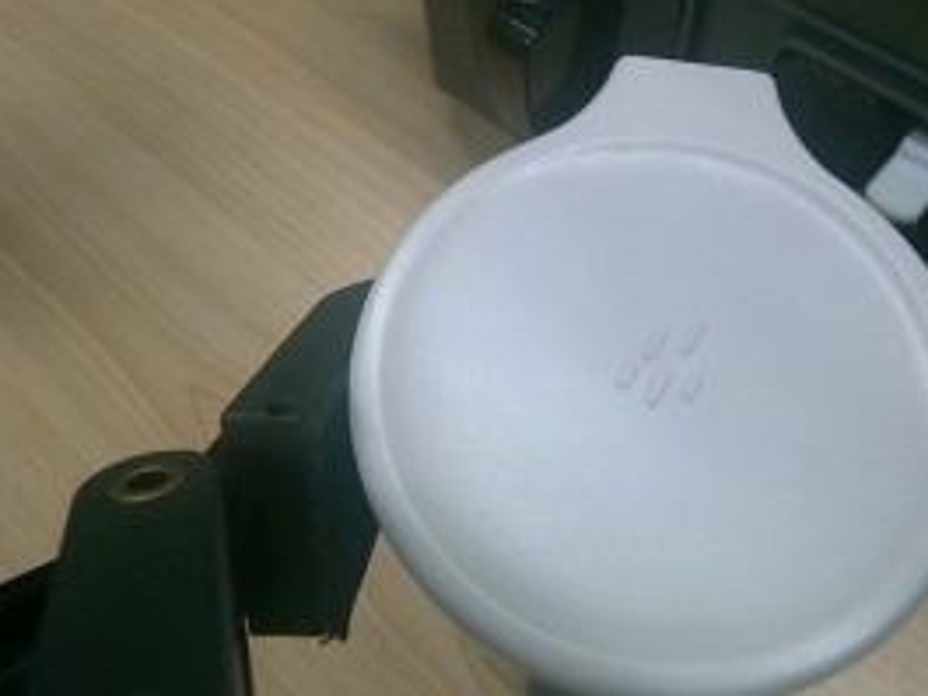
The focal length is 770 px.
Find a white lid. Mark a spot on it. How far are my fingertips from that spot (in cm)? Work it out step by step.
Where the fingertips would meet: pixel (626, 321), depth ≈ 11.2 cm
White lid: pixel (667, 410), depth ≈ 8.2 cm
Ahead = object depth - fingertip depth = 8.2 - 11.2 = -3.0 cm
Right of the fingertips ≈ 0.2 cm
Down from the fingertips ≈ 0.8 cm
Total distance = √(ahead² + right² + down²) = √((-3.0)² + 0.2² + 0.8²) = 3.1 cm
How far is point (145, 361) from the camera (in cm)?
33.3
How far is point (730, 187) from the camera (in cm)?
9.4
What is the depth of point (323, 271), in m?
0.356
